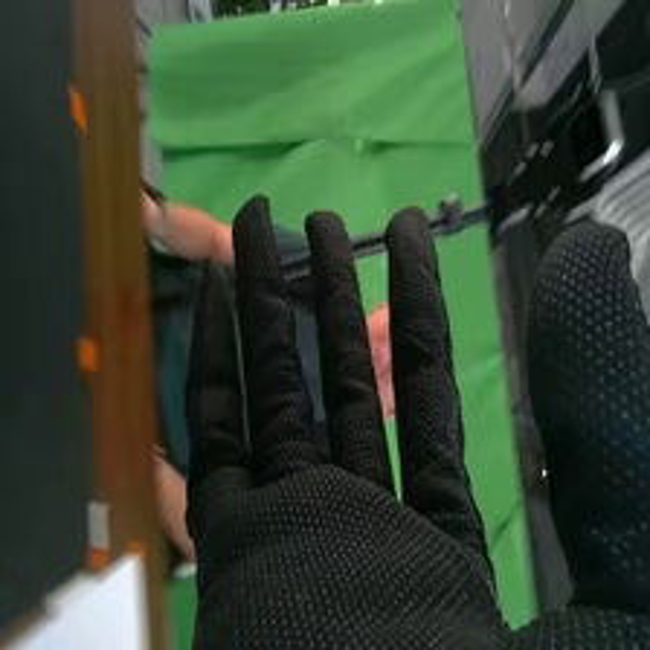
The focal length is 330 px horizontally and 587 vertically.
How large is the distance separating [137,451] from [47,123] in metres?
0.212

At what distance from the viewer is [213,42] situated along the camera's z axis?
142.9cm

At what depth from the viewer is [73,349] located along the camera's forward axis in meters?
0.303

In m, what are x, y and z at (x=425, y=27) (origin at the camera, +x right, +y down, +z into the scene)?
(0.449, -0.770, 1.511)

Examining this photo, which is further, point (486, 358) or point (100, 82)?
point (486, 358)

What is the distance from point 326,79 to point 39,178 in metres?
1.329

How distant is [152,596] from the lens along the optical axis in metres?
0.387

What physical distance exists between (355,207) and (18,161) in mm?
1245

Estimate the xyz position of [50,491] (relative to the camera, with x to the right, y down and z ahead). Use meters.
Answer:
(-0.224, 0.077, 0.262)

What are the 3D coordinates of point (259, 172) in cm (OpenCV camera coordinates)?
(-29.6, -36.5, 141.5)

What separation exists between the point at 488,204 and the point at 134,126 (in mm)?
518

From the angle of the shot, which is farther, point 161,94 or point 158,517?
point 161,94

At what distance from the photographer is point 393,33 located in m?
1.497

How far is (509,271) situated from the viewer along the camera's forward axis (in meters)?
2.969

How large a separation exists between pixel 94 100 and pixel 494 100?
122.23 inches

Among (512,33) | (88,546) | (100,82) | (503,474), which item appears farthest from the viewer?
(512,33)

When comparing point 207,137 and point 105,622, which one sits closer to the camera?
point 105,622

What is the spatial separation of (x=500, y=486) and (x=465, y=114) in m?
0.931

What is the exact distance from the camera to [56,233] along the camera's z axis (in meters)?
0.296

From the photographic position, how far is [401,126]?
58.08 inches

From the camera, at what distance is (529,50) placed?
2.449m

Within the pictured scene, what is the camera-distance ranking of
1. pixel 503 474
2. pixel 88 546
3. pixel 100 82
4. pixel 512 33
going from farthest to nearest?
1. pixel 512 33
2. pixel 503 474
3. pixel 100 82
4. pixel 88 546

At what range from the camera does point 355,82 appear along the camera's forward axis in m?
1.474
